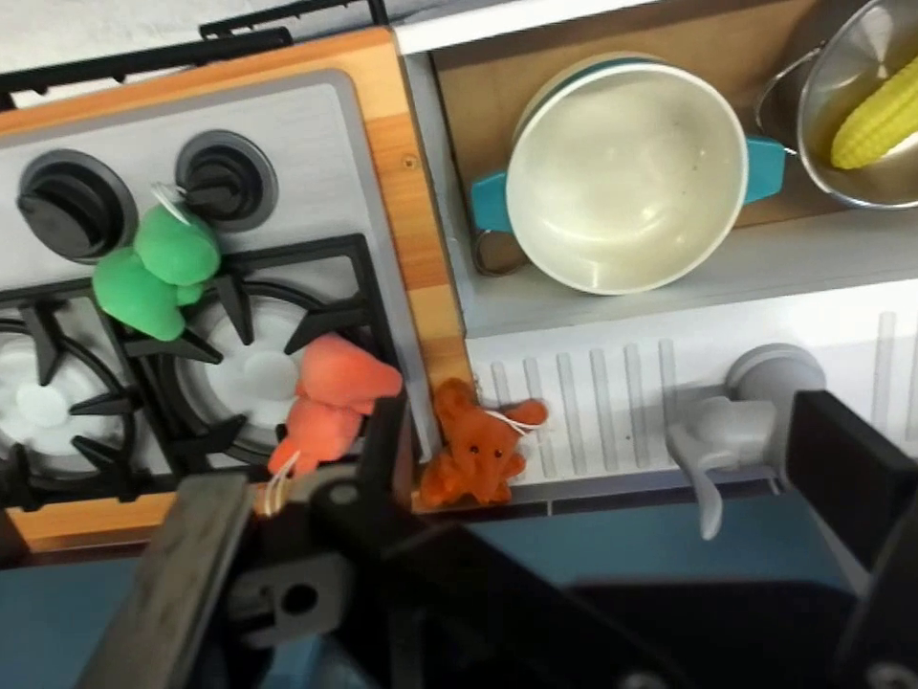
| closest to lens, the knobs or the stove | the knobs |
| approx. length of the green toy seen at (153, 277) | 6cm |
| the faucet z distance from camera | 36cm |
